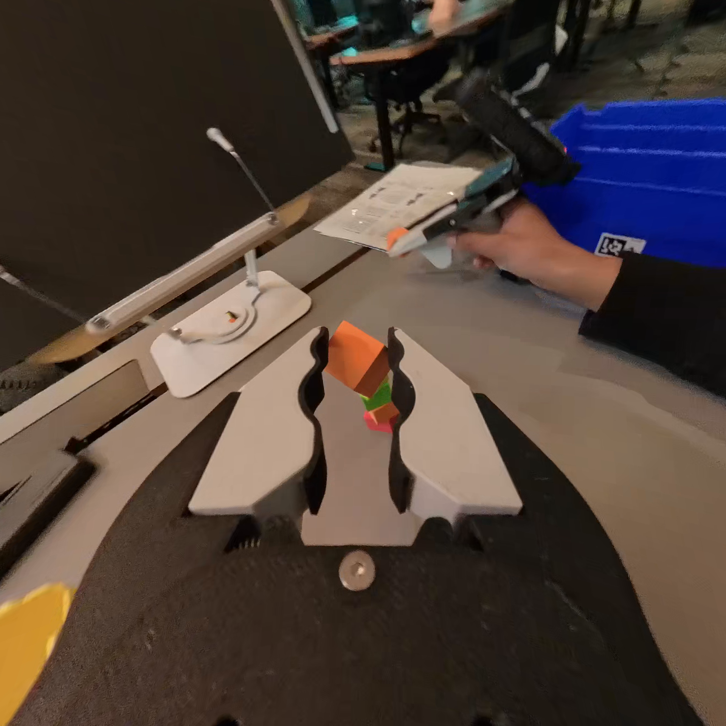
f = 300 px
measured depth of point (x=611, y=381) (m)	0.283
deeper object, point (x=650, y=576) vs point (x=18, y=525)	point (x=18, y=525)
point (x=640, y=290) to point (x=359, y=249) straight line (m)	0.378
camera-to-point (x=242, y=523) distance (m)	0.061
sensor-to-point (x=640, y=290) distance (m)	0.262
